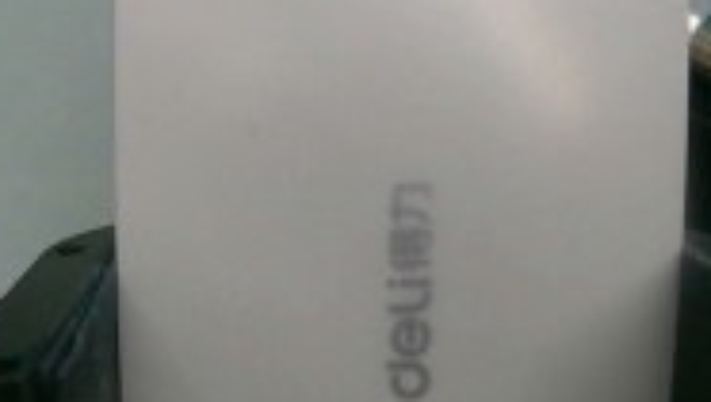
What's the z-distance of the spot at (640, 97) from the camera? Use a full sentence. Relative to the camera, the spot at (640, 97) sits at a depth of 9.2 centimeters.
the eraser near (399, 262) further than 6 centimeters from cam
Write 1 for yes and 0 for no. 1
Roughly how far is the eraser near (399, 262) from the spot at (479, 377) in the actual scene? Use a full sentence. Going straight from the eraser near (399, 262) to the spot at (479, 377) covers 1.5 centimeters.
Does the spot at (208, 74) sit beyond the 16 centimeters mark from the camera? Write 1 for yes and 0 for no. 0
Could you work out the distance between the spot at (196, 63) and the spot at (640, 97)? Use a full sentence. The real-world distance between the spot at (196, 63) and the spot at (640, 97) is approximately 4.8 centimeters.
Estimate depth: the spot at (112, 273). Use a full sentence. The distance between the lens and the spot at (112, 273) is 8.9 centimeters.
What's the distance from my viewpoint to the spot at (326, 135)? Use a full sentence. From the lens, the spot at (326, 135) is about 8.9 centimeters away.
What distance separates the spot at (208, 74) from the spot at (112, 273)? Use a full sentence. Measured in 3D, the distance from the spot at (208, 74) to the spot at (112, 273) is 2.4 centimeters.
